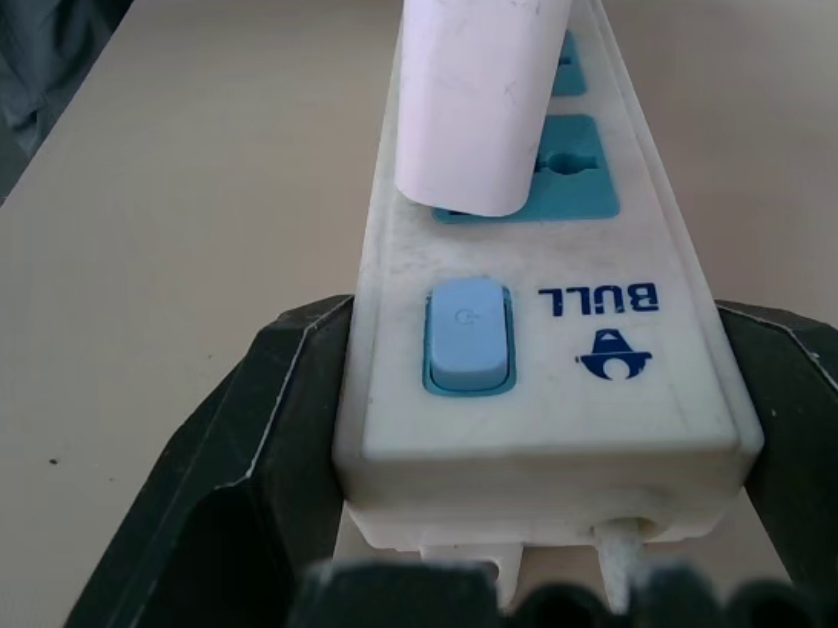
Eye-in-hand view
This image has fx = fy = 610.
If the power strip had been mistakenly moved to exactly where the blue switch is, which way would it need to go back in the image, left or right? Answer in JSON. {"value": "right"}
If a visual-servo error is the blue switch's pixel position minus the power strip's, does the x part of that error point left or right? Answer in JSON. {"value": "left"}
